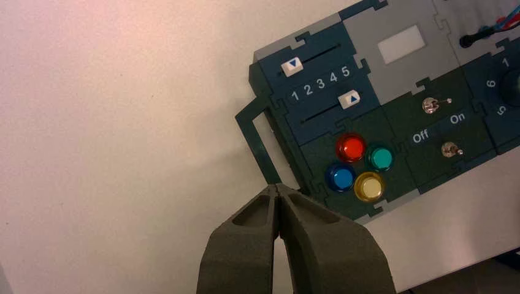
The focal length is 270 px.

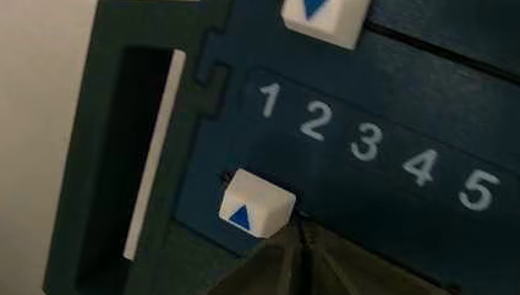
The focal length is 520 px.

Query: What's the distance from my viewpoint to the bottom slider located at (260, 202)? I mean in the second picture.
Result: About 14.0 cm from the camera.
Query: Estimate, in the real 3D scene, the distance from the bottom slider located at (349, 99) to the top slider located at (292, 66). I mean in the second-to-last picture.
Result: approx 6.6 cm
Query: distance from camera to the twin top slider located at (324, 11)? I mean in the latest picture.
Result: Its depth is about 11.9 cm.
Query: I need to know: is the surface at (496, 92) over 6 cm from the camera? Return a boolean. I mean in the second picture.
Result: True
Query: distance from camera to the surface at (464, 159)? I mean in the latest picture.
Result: Close to 12.6 cm.
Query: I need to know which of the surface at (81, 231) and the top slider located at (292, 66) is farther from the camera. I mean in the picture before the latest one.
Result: Farther: the surface at (81, 231)
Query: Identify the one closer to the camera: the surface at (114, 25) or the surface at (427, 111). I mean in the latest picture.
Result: The surface at (427, 111) sits closer.
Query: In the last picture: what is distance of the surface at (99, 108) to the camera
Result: It's 17.3 cm away.
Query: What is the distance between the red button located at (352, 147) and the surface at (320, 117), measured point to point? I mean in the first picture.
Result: That's roughly 4.5 cm.
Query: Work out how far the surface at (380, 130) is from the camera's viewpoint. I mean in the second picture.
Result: I'd estimate 13.3 cm.
